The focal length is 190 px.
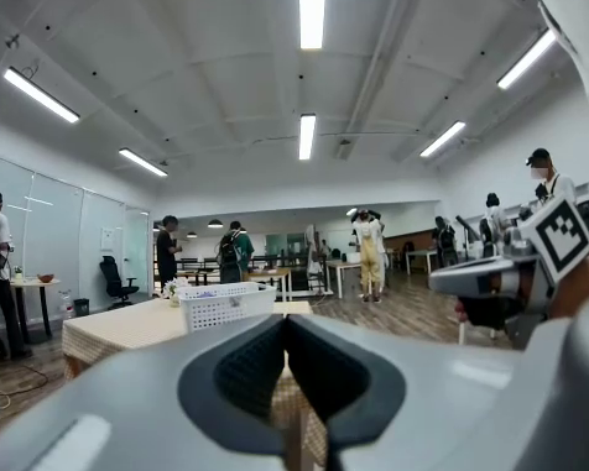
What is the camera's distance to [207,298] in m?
0.54

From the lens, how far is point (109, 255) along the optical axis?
2872 mm

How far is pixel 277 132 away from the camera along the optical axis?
146.16 inches

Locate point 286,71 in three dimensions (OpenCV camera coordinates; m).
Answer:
(-0.077, -2.366, 2.117)

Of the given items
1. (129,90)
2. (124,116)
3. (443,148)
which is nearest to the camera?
(129,90)

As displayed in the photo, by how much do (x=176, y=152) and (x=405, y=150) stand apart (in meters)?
5.69

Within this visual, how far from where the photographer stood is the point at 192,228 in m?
6.04

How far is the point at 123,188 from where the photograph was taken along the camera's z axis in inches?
126.77

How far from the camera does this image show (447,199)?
4307 mm

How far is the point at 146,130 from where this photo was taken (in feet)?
8.80

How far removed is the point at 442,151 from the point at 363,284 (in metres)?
4.04

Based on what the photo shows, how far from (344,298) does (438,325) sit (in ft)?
6.61

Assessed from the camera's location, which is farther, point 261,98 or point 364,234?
point 364,234

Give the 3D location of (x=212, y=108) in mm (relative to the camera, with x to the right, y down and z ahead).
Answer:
(-1440, -2261, 2689)

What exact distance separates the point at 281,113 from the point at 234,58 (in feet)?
4.29

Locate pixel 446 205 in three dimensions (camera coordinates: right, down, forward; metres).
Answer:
(4.168, -0.740, 4.360)

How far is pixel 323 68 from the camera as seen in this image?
2.10m

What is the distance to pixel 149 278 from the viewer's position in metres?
4.01

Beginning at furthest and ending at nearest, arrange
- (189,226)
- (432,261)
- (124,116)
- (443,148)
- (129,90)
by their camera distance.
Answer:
(189,226)
(432,261)
(443,148)
(124,116)
(129,90)

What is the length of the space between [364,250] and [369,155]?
2657 mm

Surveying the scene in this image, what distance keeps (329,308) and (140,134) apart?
15.731 feet

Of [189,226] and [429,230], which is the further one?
[189,226]
